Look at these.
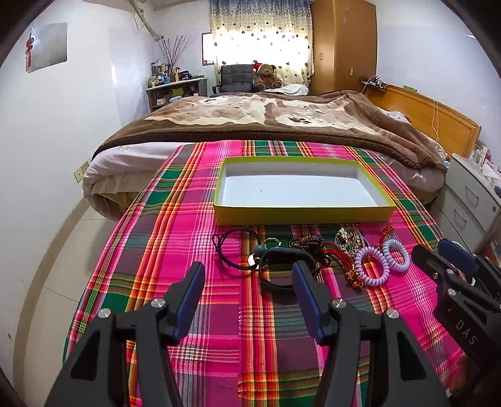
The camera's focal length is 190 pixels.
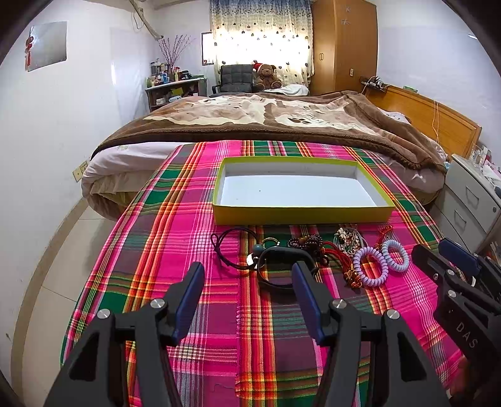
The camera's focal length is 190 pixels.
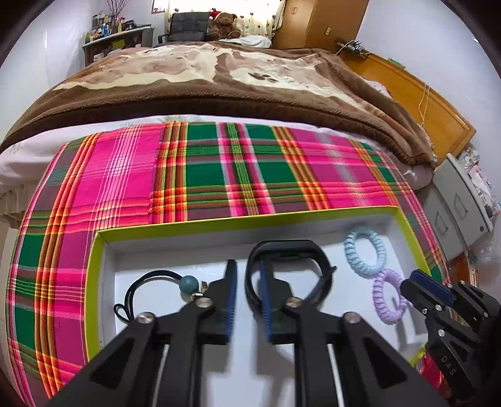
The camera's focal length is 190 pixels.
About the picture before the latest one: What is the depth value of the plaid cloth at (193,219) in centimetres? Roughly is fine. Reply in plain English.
Looking through the camera, the plaid cloth at (193,219) is about 27 centimetres away.
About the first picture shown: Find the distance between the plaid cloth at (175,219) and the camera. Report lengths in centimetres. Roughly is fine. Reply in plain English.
The plaid cloth at (175,219) appears at a camera distance of 27 centimetres.
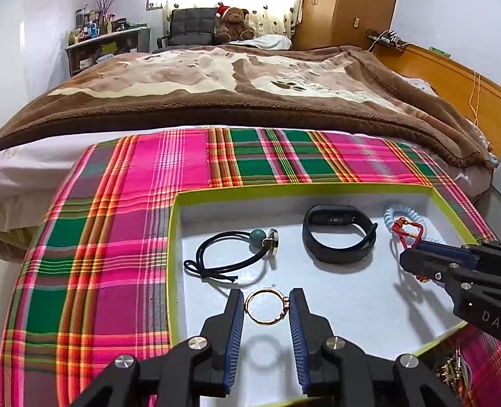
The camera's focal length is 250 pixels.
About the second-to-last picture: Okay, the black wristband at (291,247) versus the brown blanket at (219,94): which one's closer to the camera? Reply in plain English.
Of the black wristband at (291,247) and the brown blanket at (219,94), the one in front from the camera's view is the black wristband.
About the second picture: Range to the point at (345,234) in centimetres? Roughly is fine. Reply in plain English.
The picture puts the point at (345,234) at a depth of 23 centimetres.
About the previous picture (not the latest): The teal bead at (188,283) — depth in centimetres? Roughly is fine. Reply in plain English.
Measured from the camera, the teal bead at (188,283) is 11 centimetres away.
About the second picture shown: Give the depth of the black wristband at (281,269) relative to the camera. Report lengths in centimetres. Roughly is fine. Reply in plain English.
From the lens, the black wristband at (281,269) is about 21 centimetres away.
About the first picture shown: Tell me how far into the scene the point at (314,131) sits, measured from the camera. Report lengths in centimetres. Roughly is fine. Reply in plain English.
The estimated depth of the point at (314,131) from the camera is 60 centimetres.
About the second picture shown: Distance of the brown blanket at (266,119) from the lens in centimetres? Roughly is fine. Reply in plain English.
From the lens, the brown blanket at (266,119) is about 91 centimetres away.
